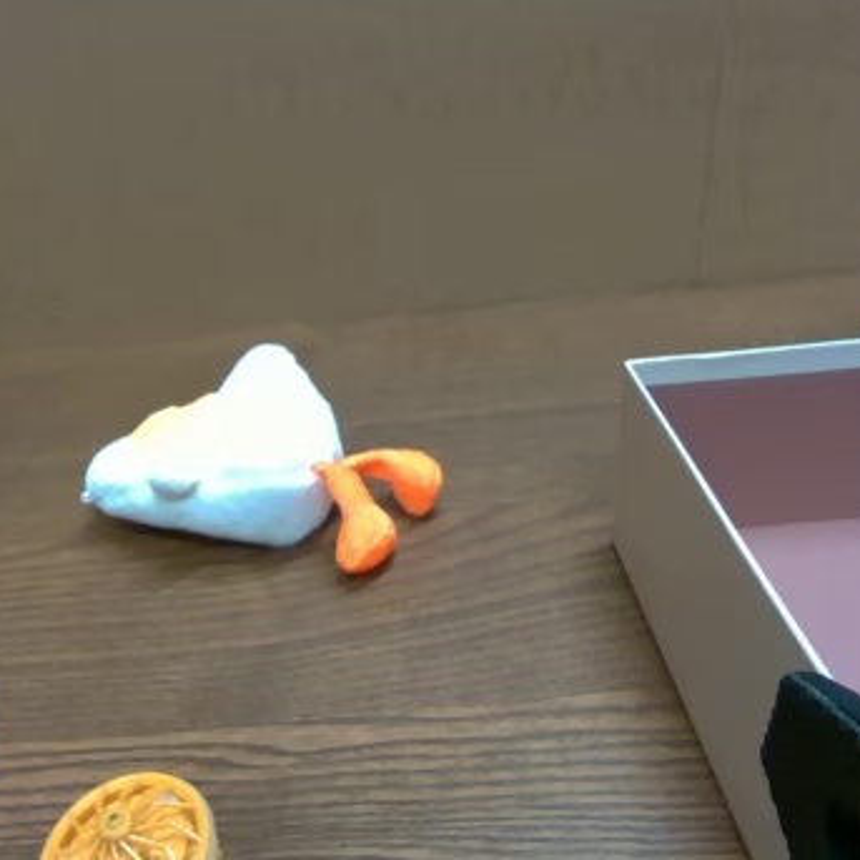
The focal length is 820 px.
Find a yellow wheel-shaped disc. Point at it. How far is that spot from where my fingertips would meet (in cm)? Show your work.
Where the fingertips would meet: at (369, 699), depth ≈ 9.5 cm
Yellow wheel-shaped disc: at (129, 821), depth ≈ 24.4 cm
Forward = object depth - fingertip depth = 24.4 - 9.5 = 14.9 cm
Right of the fingertips ≈ -7.4 cm
Down from the fingertips ≈ 9.0 cm
Total distance = sqrt(forward^2 + right^2 + down^2) = sqrt(14.9^2 + (-7.4)^2 + 9.0^2) = 18.9 cm
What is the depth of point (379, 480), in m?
0.425
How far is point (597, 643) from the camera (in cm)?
31.9
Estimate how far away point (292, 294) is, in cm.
61.1
